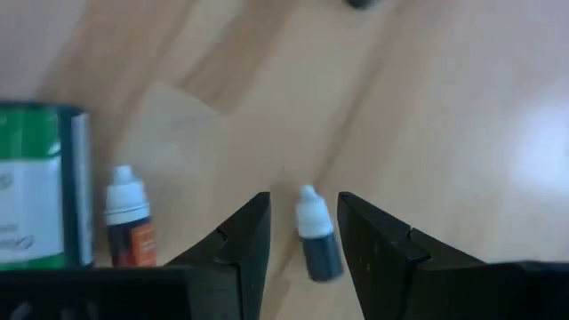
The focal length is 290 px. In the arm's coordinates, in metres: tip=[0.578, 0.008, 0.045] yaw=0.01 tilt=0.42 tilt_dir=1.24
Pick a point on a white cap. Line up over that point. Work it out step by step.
White cap: pixel (315, 226)
Spot straight below the gripper: (290, 197)
Gap right in the image: about 0.010 m
Gap up in the image: about -0.012 m
Image right, in the arm's axes = (cos(yaw), sin(yaw)) = (cos(0.01), sin(0.01)) = (1.000, 0.010)
Image up, in the arm's axes = (-sin(yaw), cos(yaw)) = (-0.010, 1.000)
Move = gap right * image right + gap up * image up = 0.010 * (1.000, 0.010) + (-0.012) * (-0.010, 1.000) = (0.010, -0.012) m
Goal = tip + move = (0.578, 0.008) + (0.010, -0.012) = (0.588, -0.004) m
Distance to move = sqrt(0.010^2 + (-0.012)^2) = 0.016 m
Lined up already (within 0.02 m)? 0.016 < 0.02, so yes
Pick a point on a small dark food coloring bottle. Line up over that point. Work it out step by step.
Small dark food coloring bottle: pixel (127, 212)
Spot straight below the gripper: (290, 197)
Gap right in the image: about -0.076 m
Gap up in the image: about -0.004 m
Image right, in the arm's axes = (cos(yaw), sin(yaw)) = (cos(0.01), sin(0.01)) = (1.000, 0.010)
Image up, in the arm's axes = (-sin(yaw), cos(yaw)) = (-0.010, 1.000)
Move = gap right * image right + gap up * image up = -0.076 * (1.000, 0.010) + (-0.004) * (-0.010, 1.000) = (-0.076, -0.005) m
Goal = tip + move = (0.578, 0.008) + (-0.076, -0.005) = (0.502, 0.003) m
Distance to move = sqrt((-0.076)^2 + (-0.005)^2) = 0.076 m
Lined up already (within 0.02 m)? 0.076 >= 0.02, so no
